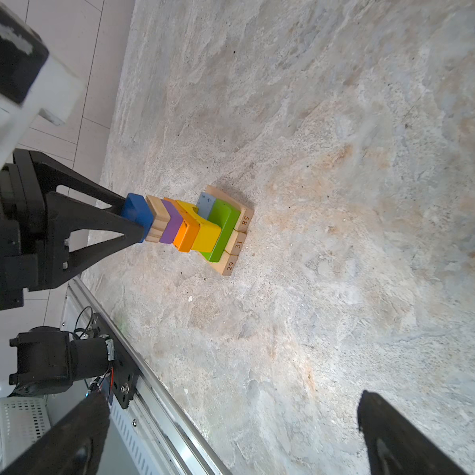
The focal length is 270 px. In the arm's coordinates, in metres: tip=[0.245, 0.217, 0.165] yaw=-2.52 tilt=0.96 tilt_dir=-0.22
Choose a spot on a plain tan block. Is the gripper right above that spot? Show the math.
Plain tan block: pixel (246, 213)
Spot straight below the gripper: (367, 355)
Error right in the picture ≈ -0.105 m
Error up in the picture ≈ 0.130 m
Picture right, in the arm's axes = (cos(yaw), sin(yaw)) = (cos(-2.52), sin(-2.52)) = (-0.813, -0.582)
Picture up, in the arm's axes = (-sin(yaw), cos(yaw)) = (0.582, -0.813)
Move = error right * picture right + error up * picture up = -0.105 * (-0.813, -0.582) + 0.130 * (0.582, -0.813) = (0.161, -0.045) m
Goal = tip + move = (0.245, 0.217) + (0.161, -0.045) = (0.406, 0.172) m
Distance to move = sqrt(0.161^2 + (-0.045)^2) = 0.167 m
Lined up (within 0.02 m)? 0.167 >= 0.02, so no
